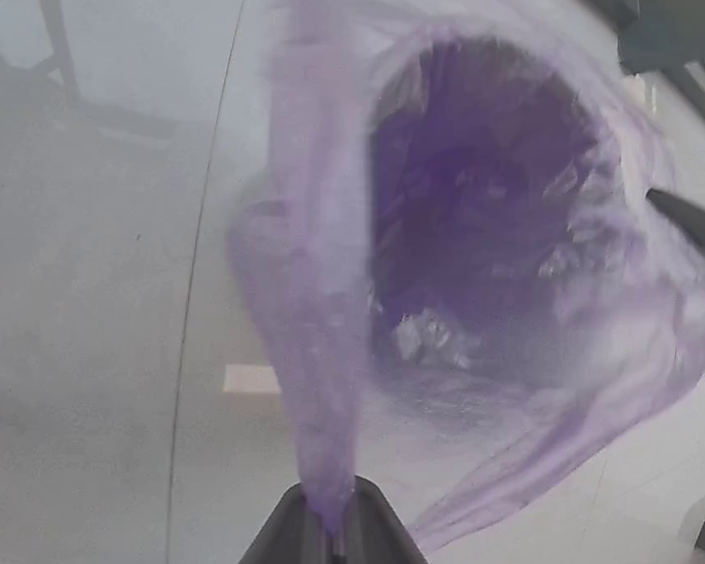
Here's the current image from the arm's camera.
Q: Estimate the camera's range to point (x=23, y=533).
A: 302mm.
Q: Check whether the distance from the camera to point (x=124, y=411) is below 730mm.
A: Yep.
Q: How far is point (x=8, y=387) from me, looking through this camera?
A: 290mm.
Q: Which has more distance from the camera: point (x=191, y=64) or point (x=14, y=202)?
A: Point (x=191, y=64).
